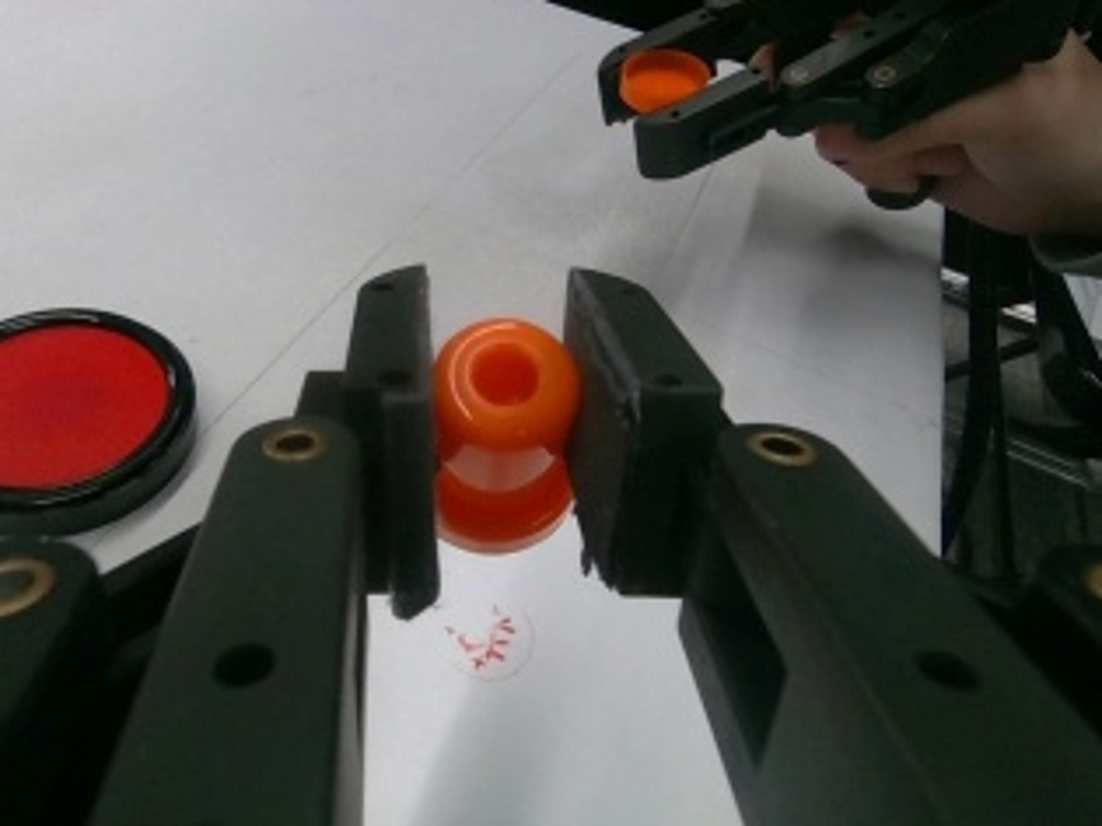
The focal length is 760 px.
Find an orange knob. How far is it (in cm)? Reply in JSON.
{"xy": [502, 365], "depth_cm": 9.4}
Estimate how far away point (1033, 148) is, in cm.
23.6
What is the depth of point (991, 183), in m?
0.260
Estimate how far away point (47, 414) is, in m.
0.191
